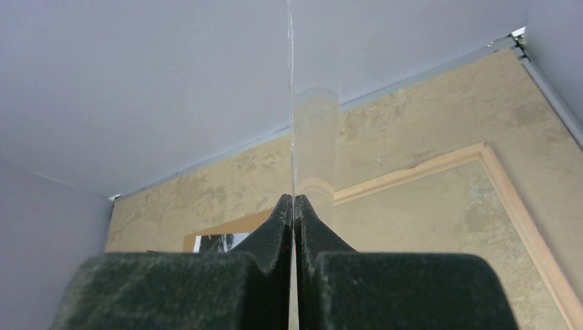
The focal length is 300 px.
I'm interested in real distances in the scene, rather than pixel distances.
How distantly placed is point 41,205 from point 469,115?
1.06m

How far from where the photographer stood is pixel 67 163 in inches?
30.85

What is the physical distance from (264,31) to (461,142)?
39.5cm

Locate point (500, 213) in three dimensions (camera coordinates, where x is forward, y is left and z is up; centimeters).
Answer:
(45.1, -31.1, -6.6)

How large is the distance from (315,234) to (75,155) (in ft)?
2.90

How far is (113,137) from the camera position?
71.4 centimetres

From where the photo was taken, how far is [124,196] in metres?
0.93

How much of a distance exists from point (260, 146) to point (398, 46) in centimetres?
37.9

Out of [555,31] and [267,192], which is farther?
[267,192]

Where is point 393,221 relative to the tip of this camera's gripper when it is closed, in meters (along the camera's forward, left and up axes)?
(0.370, -0.170, -0.075)

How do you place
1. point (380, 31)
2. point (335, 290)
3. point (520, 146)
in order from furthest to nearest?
1. point (380, 31)
2. point (520, 146)
3. point (335, 290)

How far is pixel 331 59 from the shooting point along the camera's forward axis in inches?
22.81

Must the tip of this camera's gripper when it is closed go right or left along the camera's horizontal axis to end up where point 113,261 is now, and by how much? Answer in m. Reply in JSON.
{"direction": "left", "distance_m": 0.019}

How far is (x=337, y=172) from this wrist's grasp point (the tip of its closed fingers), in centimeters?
46.9

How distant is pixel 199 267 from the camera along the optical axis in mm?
33

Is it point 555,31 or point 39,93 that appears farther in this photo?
point 39,93

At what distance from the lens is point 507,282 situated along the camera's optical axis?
413 mm

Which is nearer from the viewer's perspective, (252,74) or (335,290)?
(335,290)

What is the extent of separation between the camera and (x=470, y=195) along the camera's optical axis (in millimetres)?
480

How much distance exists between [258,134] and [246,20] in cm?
29.8

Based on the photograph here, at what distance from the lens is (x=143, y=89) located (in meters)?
0.60

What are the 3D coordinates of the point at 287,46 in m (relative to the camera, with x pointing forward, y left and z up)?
(0.544, 0.018, 0.225)

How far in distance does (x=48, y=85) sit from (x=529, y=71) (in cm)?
89.7

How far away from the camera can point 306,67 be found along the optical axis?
0.59 m

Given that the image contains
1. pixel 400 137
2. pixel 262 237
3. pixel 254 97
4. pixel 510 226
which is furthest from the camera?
pixel 254 97

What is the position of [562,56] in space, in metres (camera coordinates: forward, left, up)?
(0.470, -0.422, 0.182)

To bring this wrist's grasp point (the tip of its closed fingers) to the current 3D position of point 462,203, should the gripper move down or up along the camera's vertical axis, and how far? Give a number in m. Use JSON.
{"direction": "down", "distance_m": 0.039}
